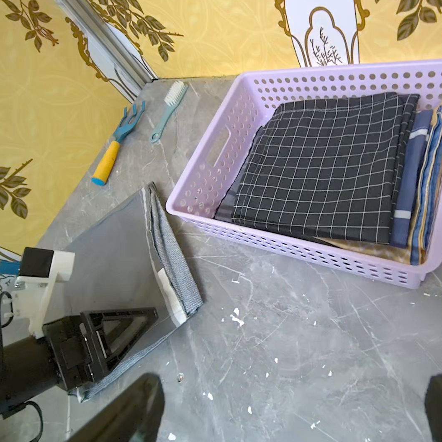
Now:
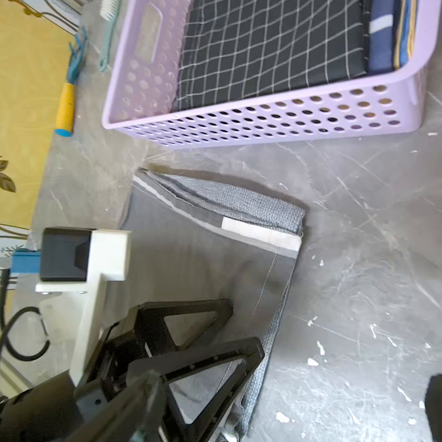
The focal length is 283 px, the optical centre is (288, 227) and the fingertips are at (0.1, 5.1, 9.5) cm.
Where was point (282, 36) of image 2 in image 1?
[329, 192]
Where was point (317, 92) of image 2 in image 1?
[358, 256]
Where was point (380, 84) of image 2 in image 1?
[404, 269]
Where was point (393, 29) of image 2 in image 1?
[410, 221]
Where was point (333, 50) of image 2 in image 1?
[368, 220]
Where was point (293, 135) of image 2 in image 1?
[322, 263]
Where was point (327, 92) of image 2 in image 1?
[366, 258]
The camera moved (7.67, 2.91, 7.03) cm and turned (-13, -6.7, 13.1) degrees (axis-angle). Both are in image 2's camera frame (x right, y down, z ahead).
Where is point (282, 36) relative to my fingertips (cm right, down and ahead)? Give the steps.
Same point in image 1: (329, 192)
Lens distortion: small, but non-square pixels can throw off triangulation
Depth ≈ 25.4 cm
Right of the camera ≈ -0.5 cm
Down from the camera ≈ -16.0 cm
Offset = (right, down, depth) - fingertips = (-0.5, -16.0, 25.4) - (0.1, 5.1, 9.5) = (-0.6, -21.1, 15.9) cm
If I closed now, would that point be between the fingertips? no
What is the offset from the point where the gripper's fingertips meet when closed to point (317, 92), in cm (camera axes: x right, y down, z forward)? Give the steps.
Same point in image 1: (358, 256)
Lens distortion: small, but non-square pixels can throw off triangulation
Depth ≈ 18.7 cm
Right of the camera ≈ 1.9 cm
Down from the camera ≈ -8.3 cm
Offset = (right, down, depth) - fingertips = (1.9, -8.3, 18.7) - (0.1, 5.1, 9.5) = (1.8, -13.4, 9.2) cm
If I closed now, would that point be between the fingertips? no
